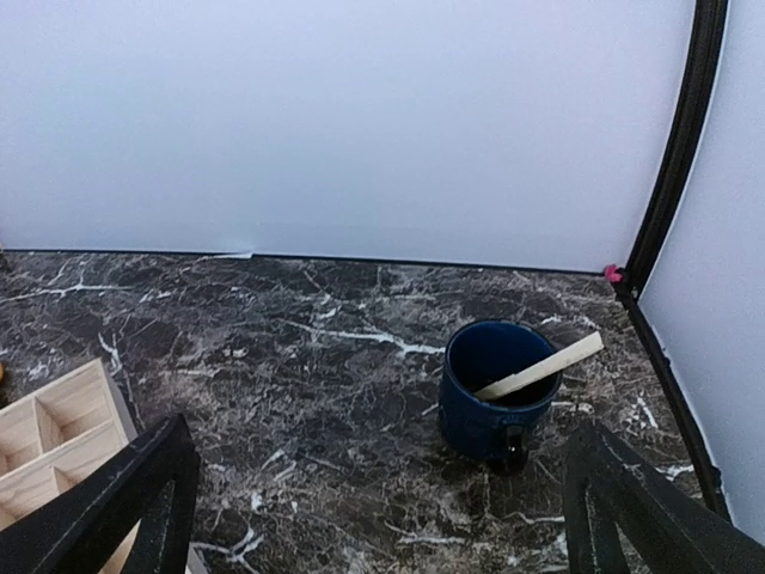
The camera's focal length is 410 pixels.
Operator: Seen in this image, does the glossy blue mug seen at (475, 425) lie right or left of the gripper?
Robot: right
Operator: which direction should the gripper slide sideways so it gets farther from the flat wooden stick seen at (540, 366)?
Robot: left
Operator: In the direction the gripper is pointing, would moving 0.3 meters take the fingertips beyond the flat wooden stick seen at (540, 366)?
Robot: Yep.
